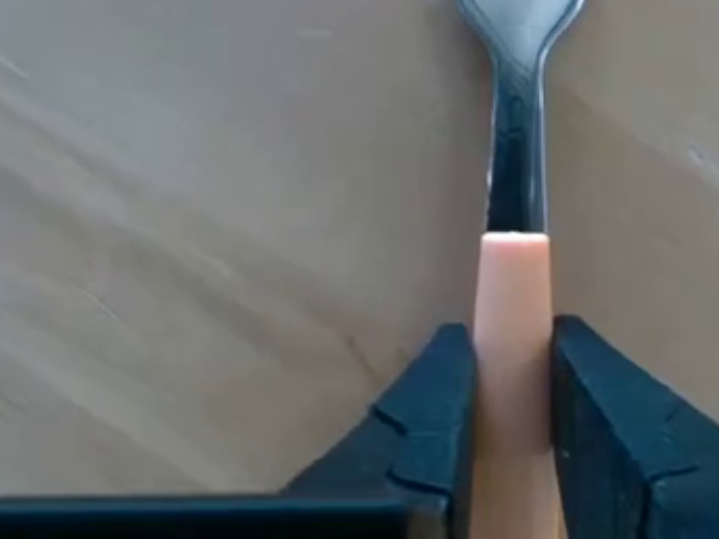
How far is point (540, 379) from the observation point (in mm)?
92

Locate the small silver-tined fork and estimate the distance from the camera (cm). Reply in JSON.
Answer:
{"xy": [517, 172], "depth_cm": 9.5}

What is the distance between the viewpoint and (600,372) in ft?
0.269

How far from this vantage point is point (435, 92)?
0.101 meters

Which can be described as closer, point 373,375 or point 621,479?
point 621,479

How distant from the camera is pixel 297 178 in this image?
108 mm

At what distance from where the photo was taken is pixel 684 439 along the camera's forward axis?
65 mm

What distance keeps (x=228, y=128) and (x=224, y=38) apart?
0.54 inches

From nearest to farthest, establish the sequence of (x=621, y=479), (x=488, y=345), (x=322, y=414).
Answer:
(x=621, y=479)
(x=488, y=345)
(x=322, y=414)

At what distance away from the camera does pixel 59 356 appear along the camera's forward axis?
0.399 feet

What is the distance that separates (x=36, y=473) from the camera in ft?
0.416

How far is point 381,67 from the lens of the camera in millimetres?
102

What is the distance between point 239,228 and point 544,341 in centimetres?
5.1

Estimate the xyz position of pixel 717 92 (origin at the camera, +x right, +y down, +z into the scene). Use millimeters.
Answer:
(53, -26, 93)

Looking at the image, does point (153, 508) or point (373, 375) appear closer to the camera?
point (153, 508)

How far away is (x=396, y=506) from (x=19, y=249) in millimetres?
103

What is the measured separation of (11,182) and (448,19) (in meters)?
0.076

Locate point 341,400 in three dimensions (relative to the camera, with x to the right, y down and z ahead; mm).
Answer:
(-2, 21, 113)
